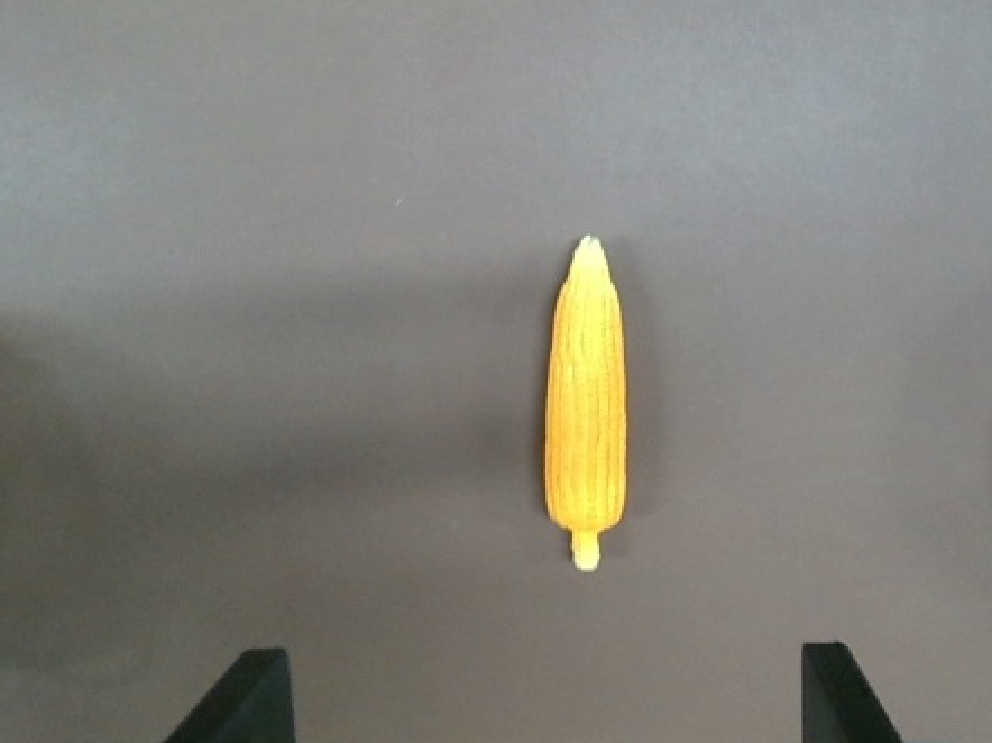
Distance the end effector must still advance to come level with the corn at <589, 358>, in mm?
Roughly 350 mm.
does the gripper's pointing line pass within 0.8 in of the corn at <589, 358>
Yes.
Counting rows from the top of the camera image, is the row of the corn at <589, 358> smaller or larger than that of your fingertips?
Smaller.
